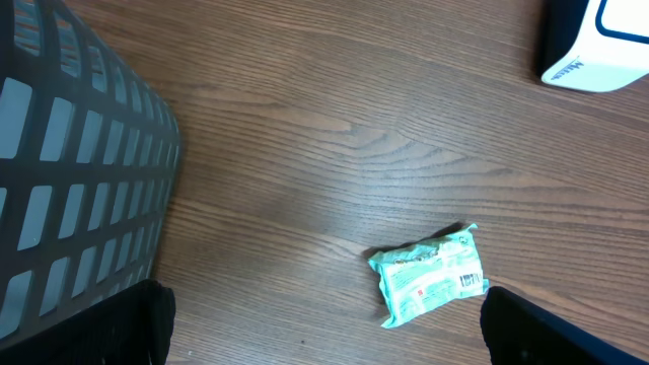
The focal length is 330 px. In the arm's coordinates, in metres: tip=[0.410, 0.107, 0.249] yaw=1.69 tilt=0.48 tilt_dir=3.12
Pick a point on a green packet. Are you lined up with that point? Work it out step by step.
Green packet: pixel (431, 270)
Where the gripper would land: (306, 220)
Gap right in the image ≈ 0.127 m
Gap up in the image ≈ -0.047 m
Image right, in the arm's axes = (cos(yaw), sin(yaw)) = (cos(1.69), sin(1.69)) = (-0.119, 0.993)
Image up, in the arm's axes = (-sin(yaw), cos(yaw)) = (-0.993, -0.119)
Move = gap right * image right + gap up * image up = 0.127 * (-0.119, 0.993) + (-0.047) * (-0.993, -0.119) = (0.032, 0.132) m
New position = tip + move = (0.410, 0.107) + (0.032, 0.132) = (0.442, 0.239) m
Distance to move = sqrt(0.032^2 + 0.132^2) = 0.136 m
Lined up (within 0.02 m)? 0.136 >= 0.02, so no
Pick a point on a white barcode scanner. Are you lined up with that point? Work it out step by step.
White barcode scanner: pixel (593, 60)
Where the gripper would land: (306, 220)
Gap right in the image ≈ 0.269 m
Gap up in the image ≈ 0.158 m
Image right, in the arm's axes = (cos(yaw), sin(yaw)) = (cos(1.69), sin(1.69)) = (-0.119, 0.993)
Image up, in the arm's axes = (-sin(yaw), cos(yaw)) = (-0.993, -0.119)
Move = gap right * image right + gap up * image up = 0.269 * (-0.119, 0.993) + 0.158 * (-0.993, -0.119) = (-0.189, 0.248) m
New position = tip + move = (0.410, 0.107) + (-0.189, 0.248) = (0.221, 0.355) m
Distance to move = sqrt((-0.189)^2 + 0.248^2) = 0.312 m
Lined up (within 0.02 m)? 0.312 >= 0.02, so no
